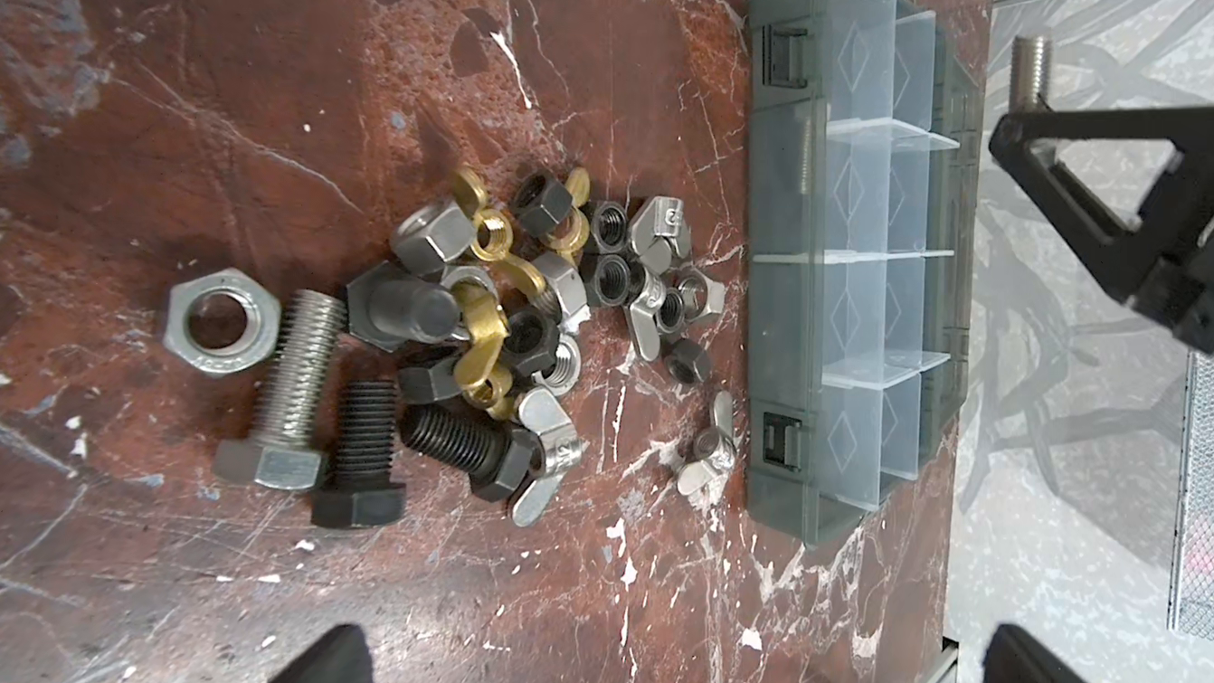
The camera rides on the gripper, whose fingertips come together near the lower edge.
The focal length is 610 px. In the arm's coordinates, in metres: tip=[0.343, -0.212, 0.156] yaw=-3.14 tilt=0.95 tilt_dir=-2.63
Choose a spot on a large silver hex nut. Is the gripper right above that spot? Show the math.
Large silver hex nut: at (230, 284)
Going straight down, the gripper lands at: (345, 488)
Error right in the picture ~ -0.024 m
Error up in the picture ~ 0.054 m
Picture right, in the arm's axes = (cos(yaw), sin(yaw)) = (cos(-3.14), sin(-3.14)) = (-1.000, -0.002)
Picture up, in the arm's axes = (-sin(yaw), cos(yaw)) = (0.002, -1.000)
Move = error right * picture right + error up * picture up = -0.024 * (-1.000, -0.002) + 0.054 * (0.002, -1.000) = (0.024, -0.054) m
New position = tip + move = (0.343, -0.212) + (0.024, -0.054) = (0.367, -0.266) m
Length of the move = sqrt(0.024**2 + (-0.054)**2) = 0.059 m
Lined up (within 0.02 m)? 0.059 >= 0.02, so no
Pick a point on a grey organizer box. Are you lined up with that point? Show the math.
Grey organizer box: at (863, 152)
Going straight down, the gripper lands at: (345, 488)
Error right in the picture ~ 0.280 m
Error up in the picture ~ 0.125 m
Picture right, in the arm's axes = (cos(yaw), sin(yaw)) = (cos(-3.14), sin(-3.14)) = (-1.000, -0.002)
Picture up, in the arm's axes = (-sin(yaw), cos(yaw)) = (0.002, -1.000)
Move = error right * picture right + error up * picture up = 0.280 * (-1.000, -0.002) + 0.125 * (0.002, -1.000) = (-0.280, -0.126) m
New position = tip + move = (0.343, -0.212) + (-0.280, -0.126) = (0.063, -0.338) m
Length of the move = sqrt((-0.280)**2 + (-0.126)**2) = 0.307 m
Lined up (within 0.02 m)? 0.307 >= 0.02, so no
